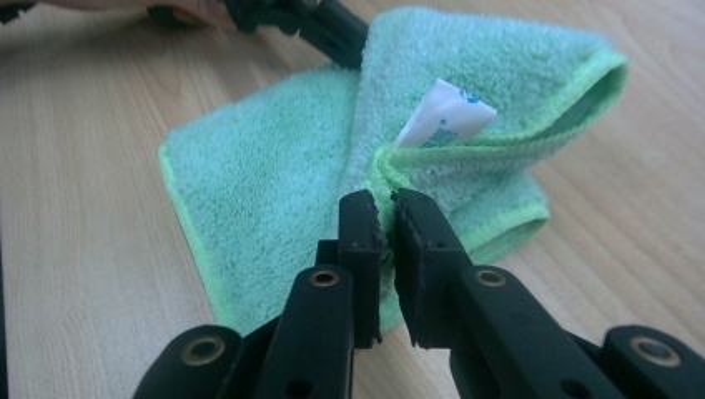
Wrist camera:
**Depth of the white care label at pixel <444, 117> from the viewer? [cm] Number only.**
9.7

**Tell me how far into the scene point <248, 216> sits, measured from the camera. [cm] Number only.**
15.1

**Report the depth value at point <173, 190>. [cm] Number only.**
15.5

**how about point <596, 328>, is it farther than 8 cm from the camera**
yes

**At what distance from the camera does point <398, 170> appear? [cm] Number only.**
10.9

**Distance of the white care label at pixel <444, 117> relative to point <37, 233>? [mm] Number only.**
189

